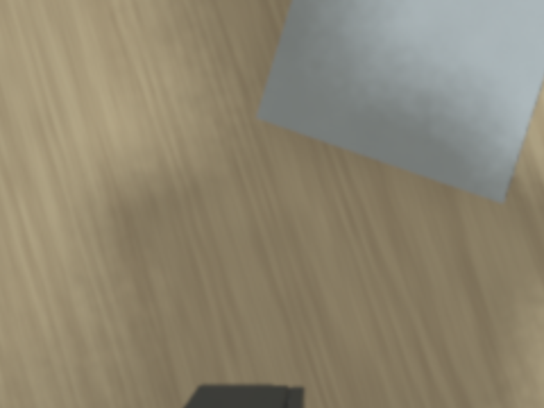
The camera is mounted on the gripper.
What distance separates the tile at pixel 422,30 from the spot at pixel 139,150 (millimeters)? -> About 142 mm.
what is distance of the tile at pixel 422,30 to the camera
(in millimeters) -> About 334 mm.
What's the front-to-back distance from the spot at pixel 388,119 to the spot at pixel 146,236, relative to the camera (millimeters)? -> About 54 mm.
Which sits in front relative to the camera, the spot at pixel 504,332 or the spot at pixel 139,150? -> The spot at pixel 504,332.
